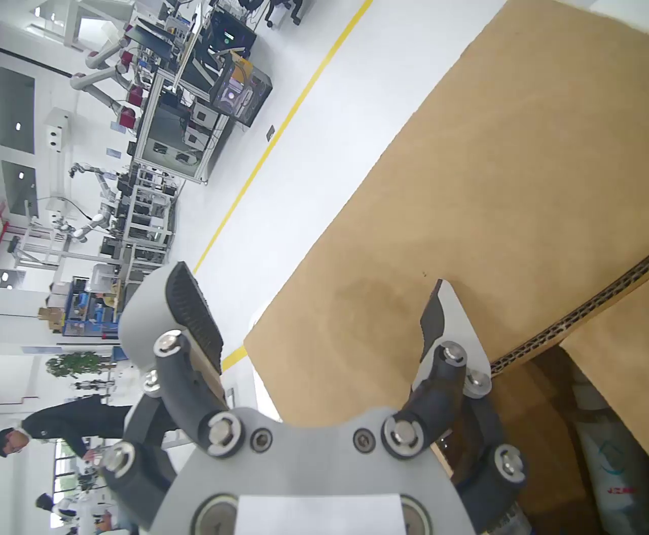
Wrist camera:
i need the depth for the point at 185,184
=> 168.8 in.
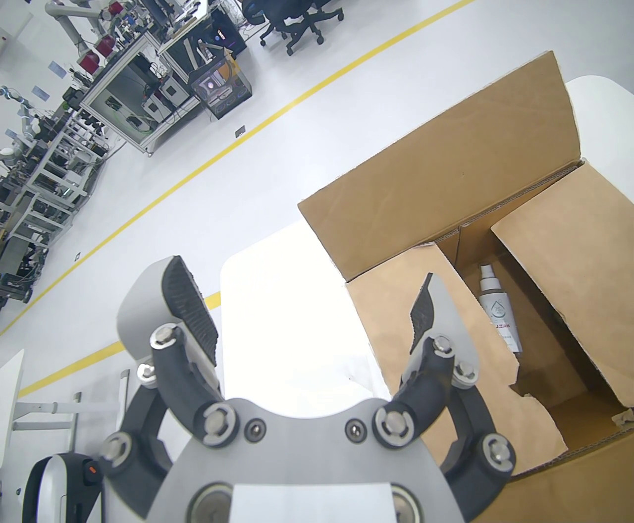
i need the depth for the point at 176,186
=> 91.7 in.
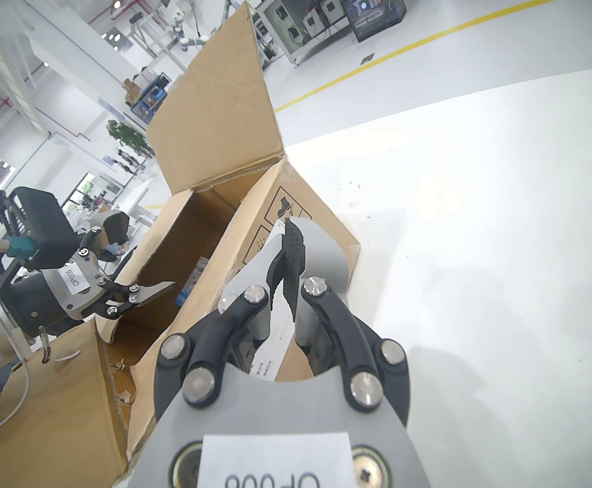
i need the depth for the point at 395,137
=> 13.4 in.
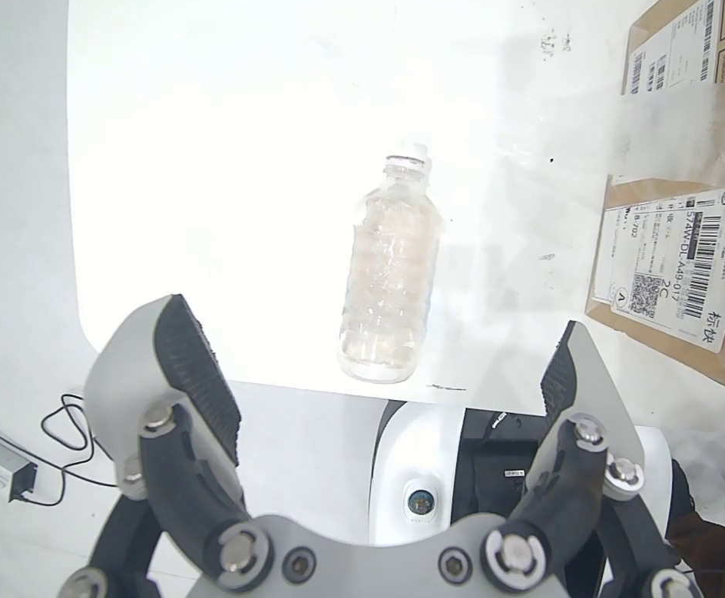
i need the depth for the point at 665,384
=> 12.4 in.
